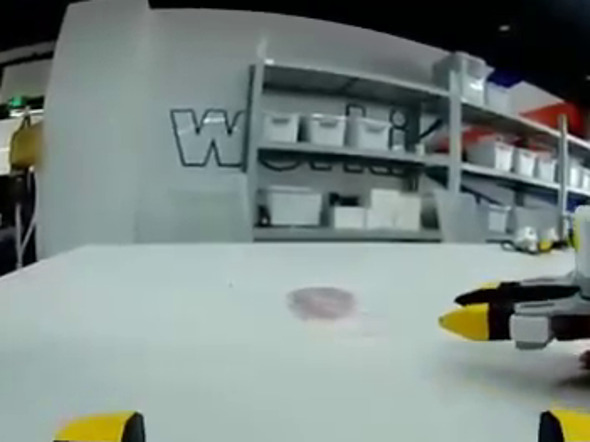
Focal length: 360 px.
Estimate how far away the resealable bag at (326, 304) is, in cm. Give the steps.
True size ≈ 8.7 cm
Edges: (288, 304), (355, 304)
Apparent size = 355 - 288 = 67 px
Depth = focal length * true size / apparent size = 360 * 8.7 / 67 = 46.7 cm
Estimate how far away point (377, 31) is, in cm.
297.0
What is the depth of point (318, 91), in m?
2.745
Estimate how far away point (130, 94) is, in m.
2.180
